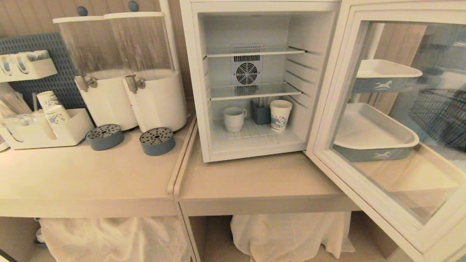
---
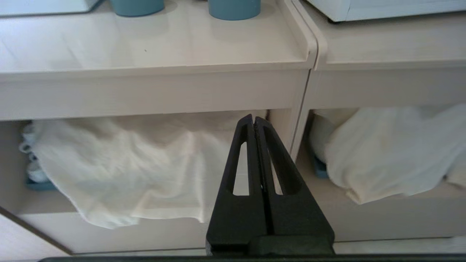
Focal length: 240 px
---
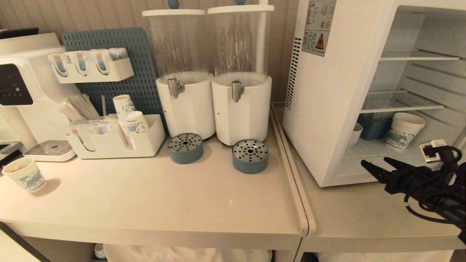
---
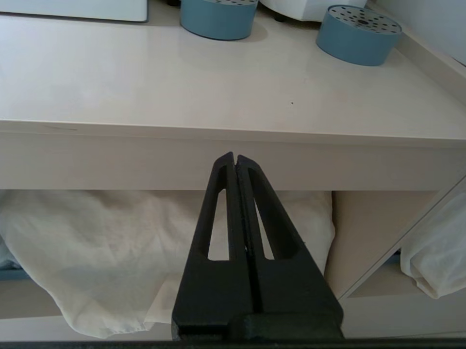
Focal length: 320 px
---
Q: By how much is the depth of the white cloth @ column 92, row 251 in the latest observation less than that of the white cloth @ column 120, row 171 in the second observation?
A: 4.3 inches
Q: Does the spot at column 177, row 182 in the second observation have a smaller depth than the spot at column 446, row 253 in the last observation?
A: yes
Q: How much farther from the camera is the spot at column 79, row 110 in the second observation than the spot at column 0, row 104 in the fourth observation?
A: 6.0 inches
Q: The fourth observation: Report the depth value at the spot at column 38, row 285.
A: about 25.0 inches
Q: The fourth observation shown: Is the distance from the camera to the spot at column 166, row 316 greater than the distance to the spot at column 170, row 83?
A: yes
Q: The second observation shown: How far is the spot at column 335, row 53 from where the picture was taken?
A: about 15.7 inches
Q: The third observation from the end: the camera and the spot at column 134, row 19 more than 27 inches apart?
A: no
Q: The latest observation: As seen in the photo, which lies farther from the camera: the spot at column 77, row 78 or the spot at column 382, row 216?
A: the spot at column 382, row 216
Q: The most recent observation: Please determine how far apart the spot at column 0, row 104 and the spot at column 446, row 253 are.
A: about 38.0 inches
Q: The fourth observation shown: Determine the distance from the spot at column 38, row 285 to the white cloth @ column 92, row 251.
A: about 6.3 inches
